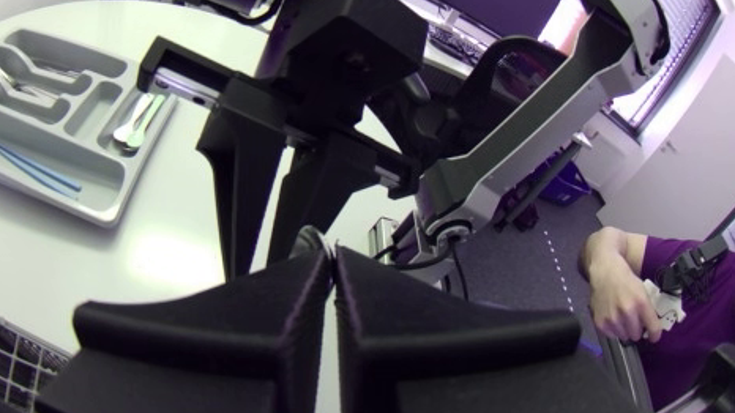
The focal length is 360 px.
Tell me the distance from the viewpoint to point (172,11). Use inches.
The depth is 25.8 in.
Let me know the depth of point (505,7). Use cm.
I'd estimate 152.1 cm.
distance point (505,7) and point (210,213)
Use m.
That's roughly 1.757 m.
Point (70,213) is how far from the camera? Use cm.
It's 29.9 cm away.
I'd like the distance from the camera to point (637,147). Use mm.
Depth: 2830 mm.
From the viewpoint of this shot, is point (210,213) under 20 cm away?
nope
